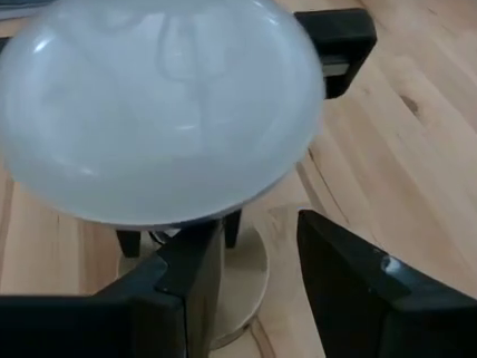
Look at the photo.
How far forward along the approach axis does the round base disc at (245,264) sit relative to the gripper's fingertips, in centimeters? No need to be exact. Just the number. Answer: 9
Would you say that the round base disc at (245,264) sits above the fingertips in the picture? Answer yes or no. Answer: No.
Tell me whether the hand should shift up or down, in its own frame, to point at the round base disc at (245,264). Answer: down
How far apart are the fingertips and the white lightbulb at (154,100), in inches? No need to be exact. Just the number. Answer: 2
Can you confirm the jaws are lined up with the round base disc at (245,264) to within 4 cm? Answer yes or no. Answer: No.
